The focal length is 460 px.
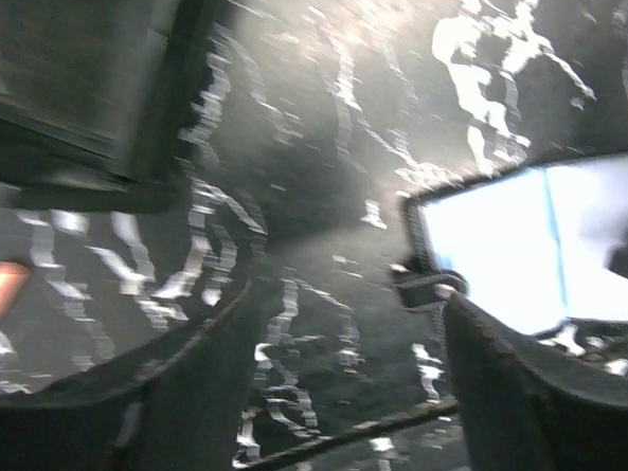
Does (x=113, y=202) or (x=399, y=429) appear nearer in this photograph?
(x=113, y=202)

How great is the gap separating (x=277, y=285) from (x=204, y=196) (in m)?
0.063

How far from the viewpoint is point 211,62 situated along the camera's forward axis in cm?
23.1

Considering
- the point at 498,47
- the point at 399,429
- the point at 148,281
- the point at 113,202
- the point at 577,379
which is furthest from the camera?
the point at 399,429

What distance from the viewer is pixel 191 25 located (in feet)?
0.627

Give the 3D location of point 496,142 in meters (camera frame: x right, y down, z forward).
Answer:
(0.100, -0.051, 0.242)

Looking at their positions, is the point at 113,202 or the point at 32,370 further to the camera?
the point at 32,370

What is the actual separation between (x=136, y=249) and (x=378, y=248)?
0.435ft

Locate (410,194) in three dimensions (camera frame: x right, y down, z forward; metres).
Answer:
(0.054, -0.023, 0.250)

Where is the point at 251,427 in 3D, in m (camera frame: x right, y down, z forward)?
(-0.039, 0.121, 0.289)

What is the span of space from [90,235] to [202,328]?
174mm

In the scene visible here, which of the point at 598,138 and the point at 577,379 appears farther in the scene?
the point at 598,138

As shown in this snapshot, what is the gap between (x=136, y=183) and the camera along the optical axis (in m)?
0.206

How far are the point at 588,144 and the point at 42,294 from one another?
31.4 centimetres

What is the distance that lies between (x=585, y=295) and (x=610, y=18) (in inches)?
5.91

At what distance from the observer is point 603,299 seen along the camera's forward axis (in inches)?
9.86

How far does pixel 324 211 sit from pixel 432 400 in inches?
5.64

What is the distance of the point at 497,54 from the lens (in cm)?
23.0

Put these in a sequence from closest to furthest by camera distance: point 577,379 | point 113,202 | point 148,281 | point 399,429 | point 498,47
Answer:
1. point 577,379
2. point 113,202
3. point 498,47
4. point 148,281
5. point 399,429

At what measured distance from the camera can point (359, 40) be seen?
0.750 feet

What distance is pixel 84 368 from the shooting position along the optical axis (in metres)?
0.277

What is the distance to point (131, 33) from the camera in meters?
0.225

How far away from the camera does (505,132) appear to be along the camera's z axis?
0.241m
